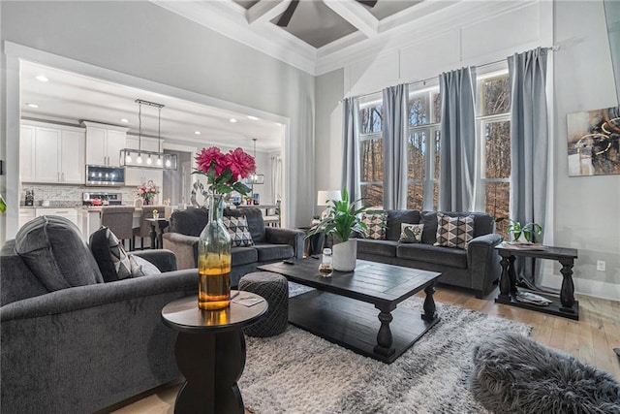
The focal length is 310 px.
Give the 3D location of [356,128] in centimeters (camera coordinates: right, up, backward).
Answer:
(81, 136, -534)

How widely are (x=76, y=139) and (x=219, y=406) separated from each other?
7.70 meters

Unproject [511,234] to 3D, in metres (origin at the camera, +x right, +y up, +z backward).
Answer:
(2.49, -0.34, -3.82)

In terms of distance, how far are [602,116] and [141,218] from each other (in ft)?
22.8

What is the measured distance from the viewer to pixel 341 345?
85.6 inches

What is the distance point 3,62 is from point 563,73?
222 inches

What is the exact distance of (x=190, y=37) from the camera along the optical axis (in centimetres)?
405

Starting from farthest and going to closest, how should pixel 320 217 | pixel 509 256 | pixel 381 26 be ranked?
pixel 320 217
pixel 381 26
pixel 509 256

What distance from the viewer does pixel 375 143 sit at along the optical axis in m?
5.36

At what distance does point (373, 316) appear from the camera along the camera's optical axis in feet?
8.55

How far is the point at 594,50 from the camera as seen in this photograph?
331cm

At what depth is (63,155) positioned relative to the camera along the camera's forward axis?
6.70 meters

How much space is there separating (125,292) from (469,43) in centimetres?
479

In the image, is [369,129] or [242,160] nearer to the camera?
[242,160]

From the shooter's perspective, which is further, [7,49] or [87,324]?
[7,49]

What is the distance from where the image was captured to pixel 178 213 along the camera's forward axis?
380 centimetres

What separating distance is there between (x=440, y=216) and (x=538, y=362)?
2.65 meters

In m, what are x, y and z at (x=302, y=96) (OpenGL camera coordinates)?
(-0.13, 2.05, -5.73)

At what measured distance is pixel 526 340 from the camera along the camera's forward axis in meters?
1.70

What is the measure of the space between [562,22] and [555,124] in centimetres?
113

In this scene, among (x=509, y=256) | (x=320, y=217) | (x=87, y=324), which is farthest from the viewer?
(x=320, y=217)

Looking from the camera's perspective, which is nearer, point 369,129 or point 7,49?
point 7,49

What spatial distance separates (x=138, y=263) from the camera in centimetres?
201
